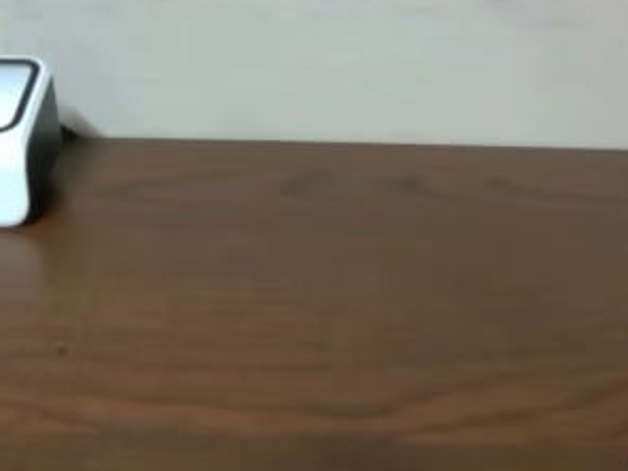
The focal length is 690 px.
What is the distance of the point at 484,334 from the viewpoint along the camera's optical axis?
38.3 cm

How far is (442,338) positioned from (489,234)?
0.123 meters

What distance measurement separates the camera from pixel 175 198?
51.0 cm

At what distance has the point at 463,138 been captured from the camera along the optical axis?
1.980 ft

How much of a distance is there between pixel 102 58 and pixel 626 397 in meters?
0.452

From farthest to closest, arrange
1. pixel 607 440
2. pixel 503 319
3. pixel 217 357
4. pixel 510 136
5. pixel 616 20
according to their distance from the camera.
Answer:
1. pixel 510 136
2. pixel 616 20
3. pixel 503 319
4. pixel 217 357
5. pixel 607 440

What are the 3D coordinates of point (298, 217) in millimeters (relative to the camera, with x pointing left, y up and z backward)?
(12, 13, -490)

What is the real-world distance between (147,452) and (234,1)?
0.368 meters

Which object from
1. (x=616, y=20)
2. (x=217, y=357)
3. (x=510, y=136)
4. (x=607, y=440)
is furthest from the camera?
(x=510, y=136)

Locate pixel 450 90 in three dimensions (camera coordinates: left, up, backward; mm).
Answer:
(-113, 120, -581)

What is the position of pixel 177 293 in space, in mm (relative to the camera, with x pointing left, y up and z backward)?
(82, -35, -406)

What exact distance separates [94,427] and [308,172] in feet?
0.961

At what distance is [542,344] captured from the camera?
1.239 feet

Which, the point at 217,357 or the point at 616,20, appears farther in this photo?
the point at 616,20

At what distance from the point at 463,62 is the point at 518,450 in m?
0.350

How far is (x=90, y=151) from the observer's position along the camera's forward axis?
577 mm

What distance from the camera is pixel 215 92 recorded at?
57.7cm

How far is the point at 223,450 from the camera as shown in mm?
305

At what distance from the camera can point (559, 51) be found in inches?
22.33

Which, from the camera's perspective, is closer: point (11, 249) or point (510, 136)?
point (11, 249)

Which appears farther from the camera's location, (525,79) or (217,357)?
(525,79)

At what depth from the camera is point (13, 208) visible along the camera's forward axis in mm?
451

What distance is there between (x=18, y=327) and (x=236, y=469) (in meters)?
0.160
